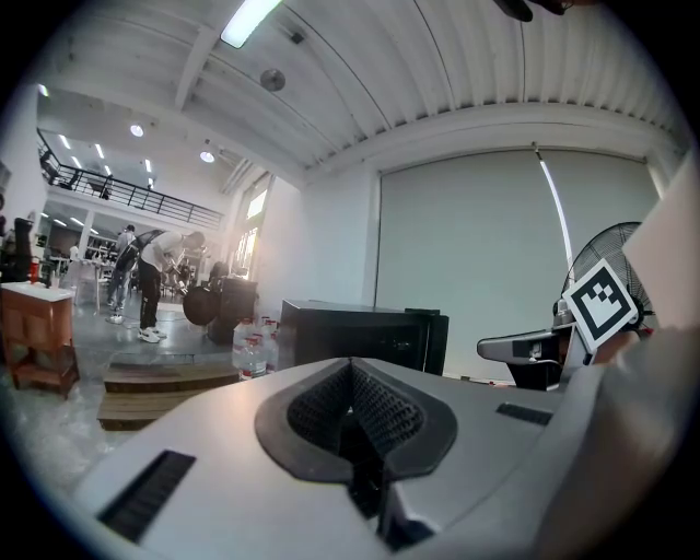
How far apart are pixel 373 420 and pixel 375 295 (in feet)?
5.704

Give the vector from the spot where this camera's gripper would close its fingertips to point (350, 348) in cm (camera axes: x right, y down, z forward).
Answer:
(-0.5, 11.6, 27.4)

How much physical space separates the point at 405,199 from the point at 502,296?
141.9cm

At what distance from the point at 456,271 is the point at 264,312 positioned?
287.1 cm

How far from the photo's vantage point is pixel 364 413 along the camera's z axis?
0.283 feet

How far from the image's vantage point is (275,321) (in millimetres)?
1903

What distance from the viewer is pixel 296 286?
7.313 feet

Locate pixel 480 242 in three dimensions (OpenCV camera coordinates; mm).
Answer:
(1206, -335, 1266)

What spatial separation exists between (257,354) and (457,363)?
186.0 centimetres

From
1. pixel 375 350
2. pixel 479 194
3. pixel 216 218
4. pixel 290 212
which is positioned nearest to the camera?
pixel 375 350

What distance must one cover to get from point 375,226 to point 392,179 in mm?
708

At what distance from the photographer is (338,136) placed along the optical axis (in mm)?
1766

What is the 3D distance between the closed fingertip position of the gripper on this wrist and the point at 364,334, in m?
0.311

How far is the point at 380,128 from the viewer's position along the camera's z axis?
159.6cm

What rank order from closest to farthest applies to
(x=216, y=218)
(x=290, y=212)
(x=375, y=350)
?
(x=375, y=350)
(x=290, y=212)
(x=216, y=218)

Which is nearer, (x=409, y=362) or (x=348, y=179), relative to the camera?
(x=409, y=362)

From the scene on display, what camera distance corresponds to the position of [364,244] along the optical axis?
170.2 centimetres

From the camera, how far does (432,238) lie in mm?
1532

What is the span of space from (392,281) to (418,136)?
5.500 ft

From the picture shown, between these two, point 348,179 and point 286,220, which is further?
point 286,220

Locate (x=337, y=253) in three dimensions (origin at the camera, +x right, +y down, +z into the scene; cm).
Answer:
(-13.6, -29.6, 189.1)

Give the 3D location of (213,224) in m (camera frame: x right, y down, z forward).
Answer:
(-4.363, -1.745, 4.323)

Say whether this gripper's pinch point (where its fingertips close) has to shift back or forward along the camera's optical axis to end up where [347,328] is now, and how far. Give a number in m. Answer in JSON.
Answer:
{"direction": "forward", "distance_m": 0.268}

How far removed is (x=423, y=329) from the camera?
1.554 feet

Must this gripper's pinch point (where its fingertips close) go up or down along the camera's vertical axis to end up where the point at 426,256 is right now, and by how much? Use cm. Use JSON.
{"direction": "up", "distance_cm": 27.5}

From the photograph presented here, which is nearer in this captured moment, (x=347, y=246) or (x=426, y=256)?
(x=426, y=256)

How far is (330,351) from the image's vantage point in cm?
35.3
